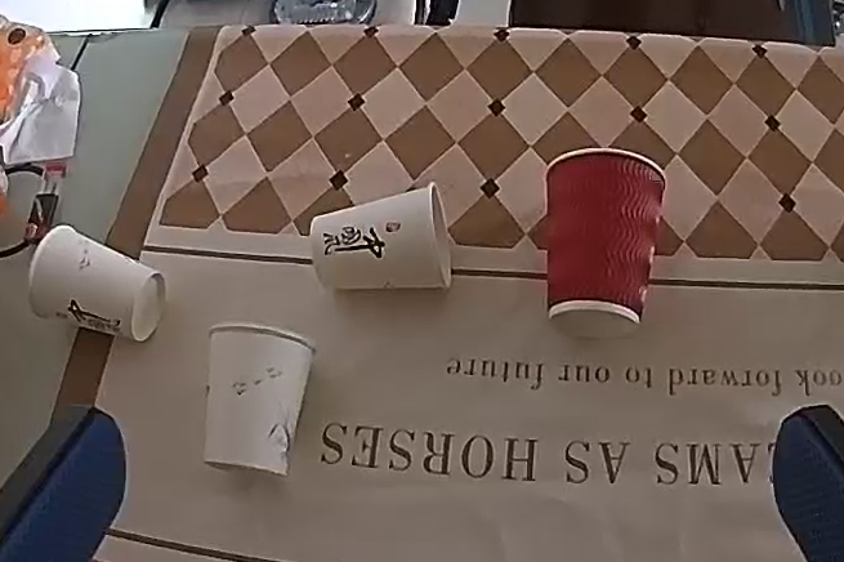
Suppose a toy car drives from the red ribbed cup straight to the photo's left side. Does it have to cross the middle of the photo?
[1] yes
[2] no
-> 1
Does the red ribbed cup lie within pixel columns width / 2 to width?
[1] yes
[2] no
-> 1
